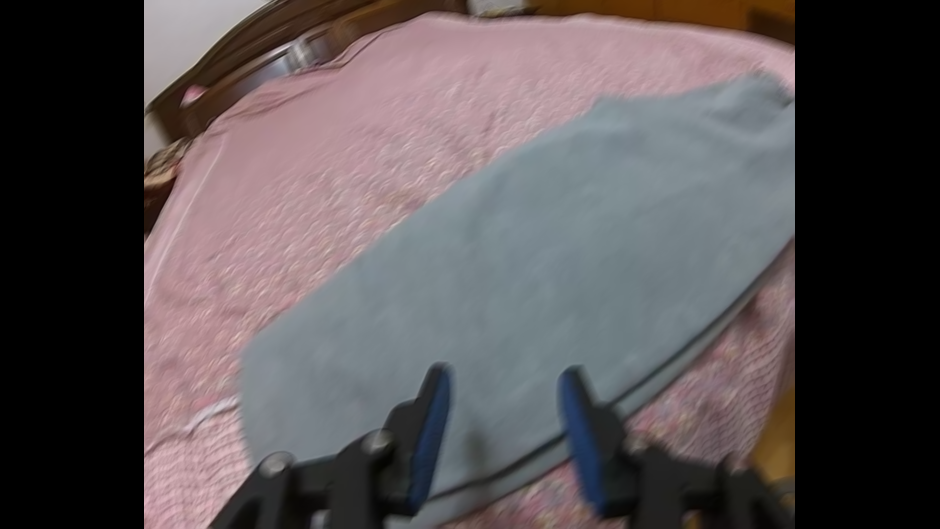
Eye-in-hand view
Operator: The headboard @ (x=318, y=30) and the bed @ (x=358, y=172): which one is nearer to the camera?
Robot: bed
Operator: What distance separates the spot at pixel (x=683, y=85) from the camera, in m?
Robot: 0.347
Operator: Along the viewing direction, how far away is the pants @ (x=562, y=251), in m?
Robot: 0.189
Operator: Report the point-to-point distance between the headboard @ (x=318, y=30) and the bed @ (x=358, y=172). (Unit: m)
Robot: 2.187
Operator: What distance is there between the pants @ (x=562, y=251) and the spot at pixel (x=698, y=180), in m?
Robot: 0.119
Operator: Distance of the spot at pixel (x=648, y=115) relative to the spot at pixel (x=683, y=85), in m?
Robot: 0.162
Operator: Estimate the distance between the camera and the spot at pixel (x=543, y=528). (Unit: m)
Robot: 0.099
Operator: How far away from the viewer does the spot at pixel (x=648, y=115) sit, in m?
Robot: 0.271
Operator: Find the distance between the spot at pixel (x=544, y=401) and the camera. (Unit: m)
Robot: 0.134
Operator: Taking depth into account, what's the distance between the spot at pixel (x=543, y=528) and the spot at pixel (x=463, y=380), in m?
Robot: 0.074
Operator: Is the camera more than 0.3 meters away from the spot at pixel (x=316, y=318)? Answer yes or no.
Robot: no
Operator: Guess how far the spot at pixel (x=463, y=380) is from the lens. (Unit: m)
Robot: 0.151
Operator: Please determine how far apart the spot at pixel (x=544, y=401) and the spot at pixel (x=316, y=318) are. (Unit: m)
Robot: 0.146
